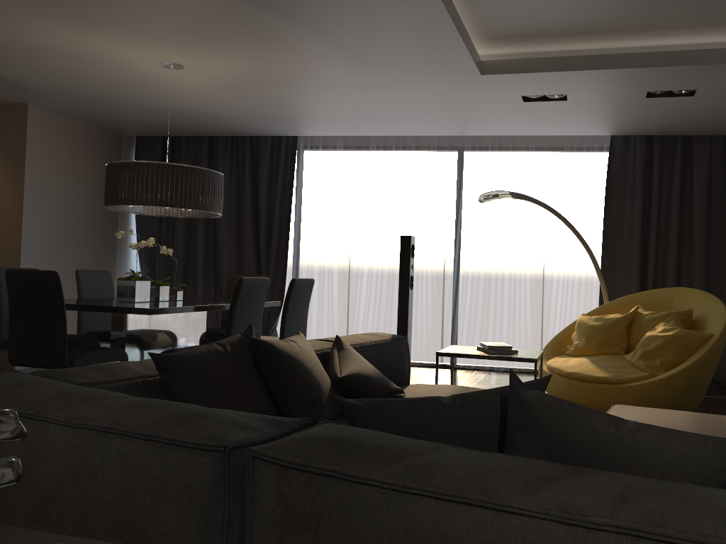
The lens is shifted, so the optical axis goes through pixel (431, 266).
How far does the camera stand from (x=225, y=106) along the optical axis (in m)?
5.71

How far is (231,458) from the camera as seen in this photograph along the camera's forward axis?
1.16 meters

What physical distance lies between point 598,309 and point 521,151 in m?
2.27

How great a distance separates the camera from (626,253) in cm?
635

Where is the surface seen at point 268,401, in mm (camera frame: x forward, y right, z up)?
(2203, -577, -482)

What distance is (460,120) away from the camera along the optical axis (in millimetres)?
5898

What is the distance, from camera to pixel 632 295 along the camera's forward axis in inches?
209

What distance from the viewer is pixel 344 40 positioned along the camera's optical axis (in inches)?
157

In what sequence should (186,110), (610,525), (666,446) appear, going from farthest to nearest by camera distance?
(186,110) > (666,446) > (610,525)

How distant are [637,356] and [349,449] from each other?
143 inches

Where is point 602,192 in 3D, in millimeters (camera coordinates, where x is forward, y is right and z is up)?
(6763, 1859, 798)

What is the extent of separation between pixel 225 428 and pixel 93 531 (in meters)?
0.33

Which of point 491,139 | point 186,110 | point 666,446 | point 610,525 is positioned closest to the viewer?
point 610,525

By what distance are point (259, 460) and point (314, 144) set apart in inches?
253

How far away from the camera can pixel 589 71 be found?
440 cm

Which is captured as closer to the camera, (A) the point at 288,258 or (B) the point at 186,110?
(B) the point at 186,110

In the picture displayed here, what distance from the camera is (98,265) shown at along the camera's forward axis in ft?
22.5

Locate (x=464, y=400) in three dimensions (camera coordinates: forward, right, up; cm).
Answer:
(136, 7, -29)

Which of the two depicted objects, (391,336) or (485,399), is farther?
(391,336)

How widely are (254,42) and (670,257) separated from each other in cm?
440

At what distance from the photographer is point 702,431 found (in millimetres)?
2448

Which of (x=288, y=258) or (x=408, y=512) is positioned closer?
(x=408, y=512)

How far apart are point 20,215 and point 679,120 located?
613 cm
